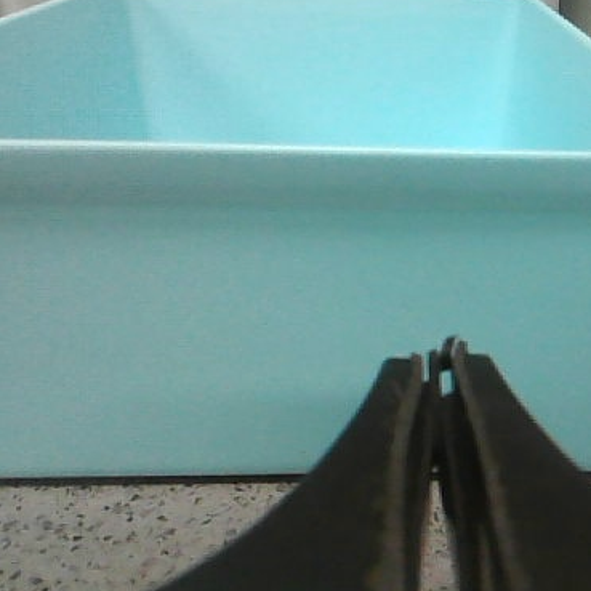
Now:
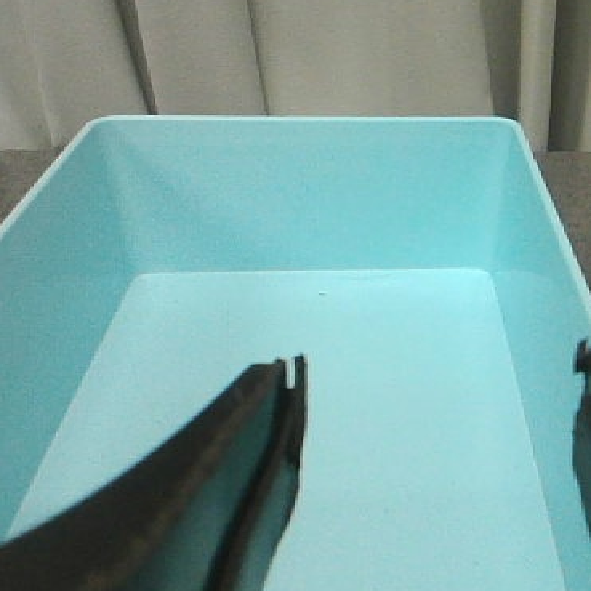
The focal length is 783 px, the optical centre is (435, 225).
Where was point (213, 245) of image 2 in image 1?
[227, 119]
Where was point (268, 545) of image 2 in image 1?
on the gripper
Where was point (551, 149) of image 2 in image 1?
hidden
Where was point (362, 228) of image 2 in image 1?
[374, 103]
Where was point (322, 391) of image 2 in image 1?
hidden
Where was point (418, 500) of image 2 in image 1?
hidden
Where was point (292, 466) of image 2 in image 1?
on the gripper
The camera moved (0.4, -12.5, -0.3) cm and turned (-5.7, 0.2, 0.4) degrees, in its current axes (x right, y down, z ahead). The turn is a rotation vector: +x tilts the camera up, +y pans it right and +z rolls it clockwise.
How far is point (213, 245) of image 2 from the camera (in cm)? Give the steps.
Same point in image 1: (227, 119)
Lens distortion: small
Without the rotation = (227, 119) rotated by (5.7, -0.2, -0.4) degrees = (219, 40)
Disparity in y = 40 - 245 = -205 px
Pixels from centre = 40 - 225 = -185 px
Depth = (focal length · move down - pixels from centre · move ahead) / disparity = (783 · (-12.5) - (-185) · (-0.3)) / (-205) = (-9787.5 - 55.5) / (-205) = -9843 / (-205) = 48.0 cm
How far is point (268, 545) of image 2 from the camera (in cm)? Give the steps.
Same point in image 1: it moves with the camera, so can't triangulate
Depth by eye ≈ 10.2 cm
